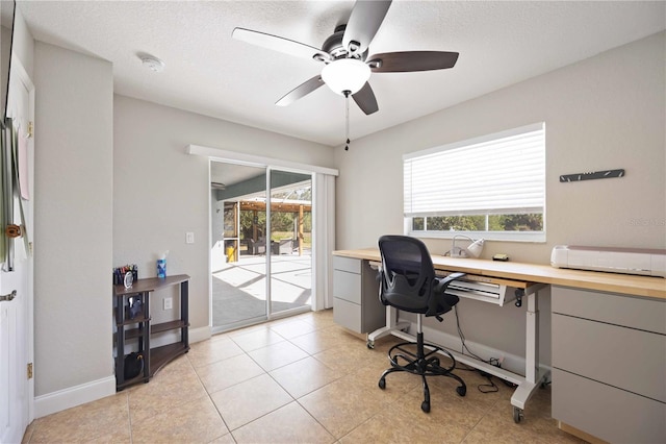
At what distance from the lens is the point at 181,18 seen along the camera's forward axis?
168 cm

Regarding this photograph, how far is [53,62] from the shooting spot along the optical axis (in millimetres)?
1909

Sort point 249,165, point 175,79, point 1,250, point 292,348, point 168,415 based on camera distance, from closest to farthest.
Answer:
point 1,250 → point 168,415 → point 175,79 → point 292,348 → point 249,165

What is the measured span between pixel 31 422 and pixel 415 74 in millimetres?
3626

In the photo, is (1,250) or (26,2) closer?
(1,250)

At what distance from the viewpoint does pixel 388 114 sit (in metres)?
3.10

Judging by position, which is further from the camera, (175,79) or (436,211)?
(436,211)

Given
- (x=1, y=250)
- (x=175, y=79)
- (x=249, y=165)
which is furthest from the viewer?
(x=249, y=165)

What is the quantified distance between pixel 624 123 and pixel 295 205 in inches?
132

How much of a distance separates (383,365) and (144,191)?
281 cm

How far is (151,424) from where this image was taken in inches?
69.9

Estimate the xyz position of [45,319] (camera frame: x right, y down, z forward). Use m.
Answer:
(-1.92, 0.65, 1.86)

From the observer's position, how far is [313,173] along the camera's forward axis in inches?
162

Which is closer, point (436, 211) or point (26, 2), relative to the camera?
point (26, 2)

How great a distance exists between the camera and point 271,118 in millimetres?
3225

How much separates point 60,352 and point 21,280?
0.62 meters

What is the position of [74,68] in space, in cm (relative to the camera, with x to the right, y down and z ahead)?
(-184, -109, 198)

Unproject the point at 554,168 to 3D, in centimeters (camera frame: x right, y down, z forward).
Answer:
(176, -43, 222)

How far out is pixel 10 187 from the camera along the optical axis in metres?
1.28

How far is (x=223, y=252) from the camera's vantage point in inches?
133

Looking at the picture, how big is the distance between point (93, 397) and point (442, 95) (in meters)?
3.75

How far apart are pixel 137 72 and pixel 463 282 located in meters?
3.10

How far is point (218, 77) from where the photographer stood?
2348mm
